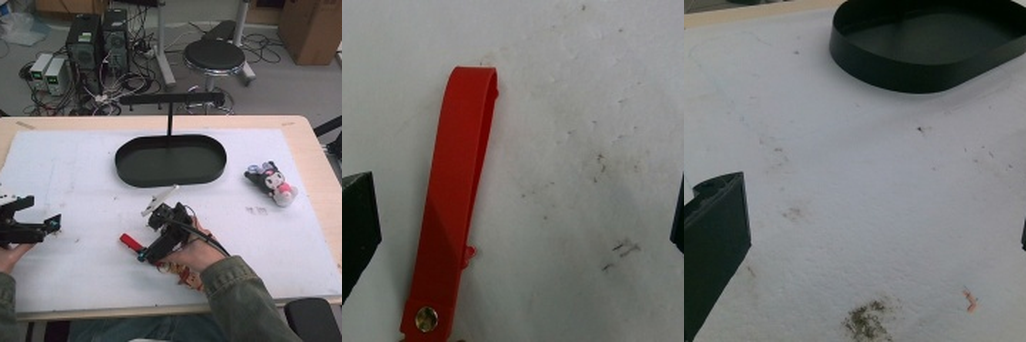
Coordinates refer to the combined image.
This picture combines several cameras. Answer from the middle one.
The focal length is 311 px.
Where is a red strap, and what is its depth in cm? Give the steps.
Pixel: (456, 193)
Edge pixels: (426, 200), (472, 209)
Span in the image = √((472 - 426)² + (209 - 200)²) = 47 px
Physical span ≈ 1.7 cm
Distance = focal length · physical span / span in the image = 311 · 1.7 / 47 = 11.2 cm
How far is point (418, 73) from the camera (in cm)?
14.3
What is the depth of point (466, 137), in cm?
11.6
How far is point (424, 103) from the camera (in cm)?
13.8
